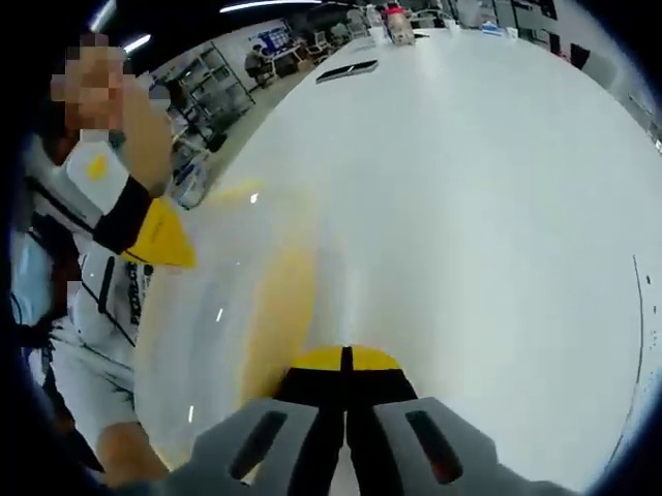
Q: Where in the image do you see any table, and how far from the camera (in m)? If it isn't there, say "absent".
A: (x=497, y=207), 0.139 metres
Q: Estimate the true distance between the point at (x=336, y=320) and the point at (x=484, y=254).
A: 0.112 metres
